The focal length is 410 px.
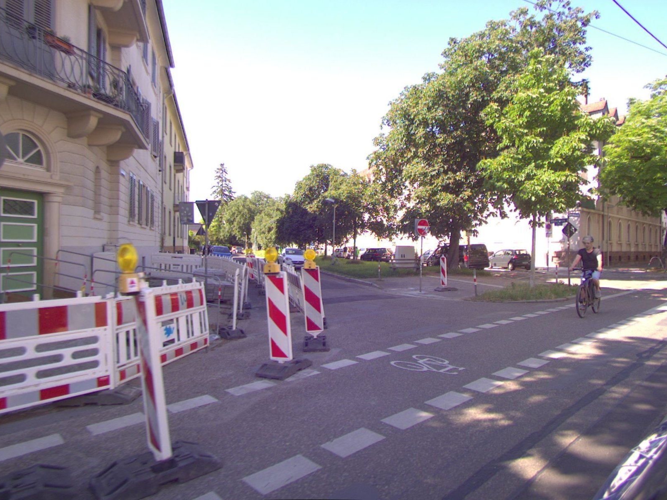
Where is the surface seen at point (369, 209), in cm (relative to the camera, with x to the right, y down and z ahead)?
(273, -295, 3149)

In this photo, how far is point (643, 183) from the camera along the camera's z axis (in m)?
26.8

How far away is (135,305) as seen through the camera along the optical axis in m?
4.70

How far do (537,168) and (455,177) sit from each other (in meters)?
9.44

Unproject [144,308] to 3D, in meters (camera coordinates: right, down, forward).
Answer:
(-2.26, 0.68, 4.86)

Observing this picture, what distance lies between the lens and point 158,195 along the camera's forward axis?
23.6 m

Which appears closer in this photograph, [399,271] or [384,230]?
[399,271]

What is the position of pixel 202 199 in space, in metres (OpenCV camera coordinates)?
(-3.52, -1.30, 10.93)

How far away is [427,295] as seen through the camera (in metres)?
14.1

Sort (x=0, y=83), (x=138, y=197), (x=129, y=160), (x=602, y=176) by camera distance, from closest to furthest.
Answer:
1. (x=0, y=83)
2. (x=129, y=160)
3. (x=138, y=197)
4. (x=602, y=176)

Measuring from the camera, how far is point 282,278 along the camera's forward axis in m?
5.12

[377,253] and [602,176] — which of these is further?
[377,253]

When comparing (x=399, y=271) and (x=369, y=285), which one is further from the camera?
(x=399, y=271)

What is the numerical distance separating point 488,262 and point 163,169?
21.2 metres

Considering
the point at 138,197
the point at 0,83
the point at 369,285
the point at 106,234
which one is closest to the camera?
the point at 0,83

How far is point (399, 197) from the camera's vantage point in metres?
26.6

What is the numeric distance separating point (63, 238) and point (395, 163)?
2033 centimetres

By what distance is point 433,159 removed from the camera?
2192 centimetres

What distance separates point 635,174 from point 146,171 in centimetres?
2821

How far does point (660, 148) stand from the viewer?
2753 cm

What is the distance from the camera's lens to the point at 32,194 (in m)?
8.75

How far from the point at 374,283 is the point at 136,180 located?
33.6 feet

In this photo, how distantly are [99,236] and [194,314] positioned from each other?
156 inches
